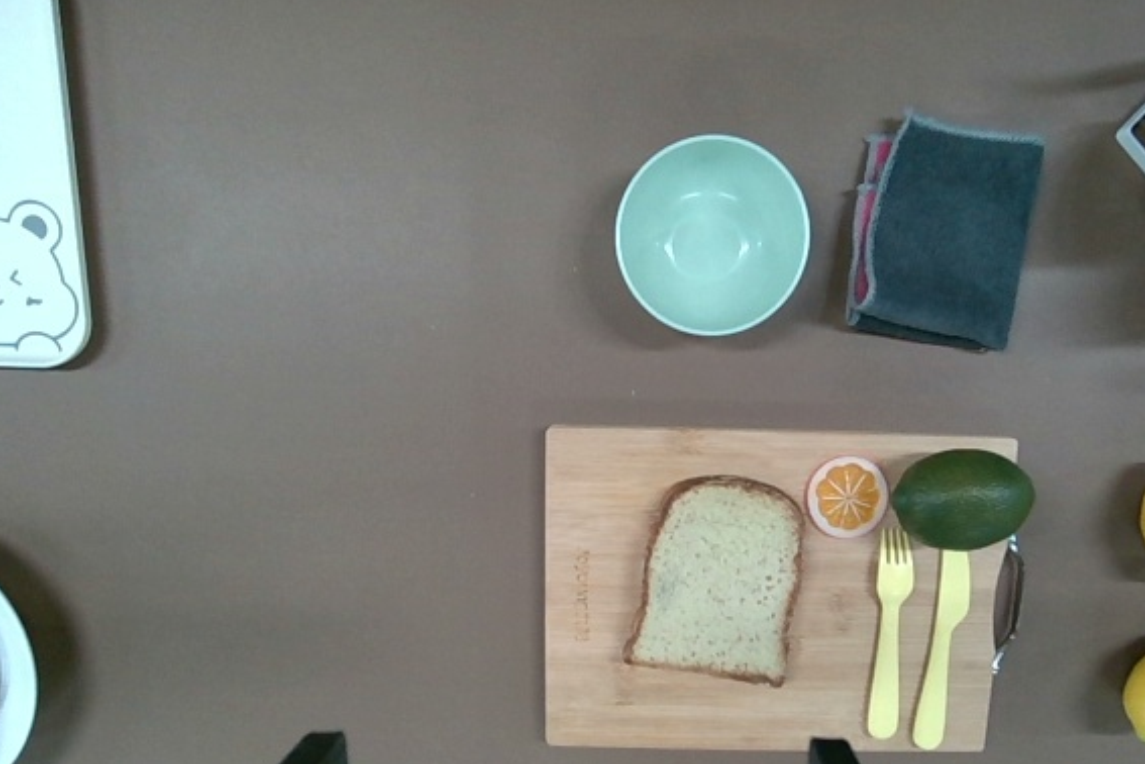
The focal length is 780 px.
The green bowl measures 119mm across.
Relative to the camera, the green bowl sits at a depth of 517mm.
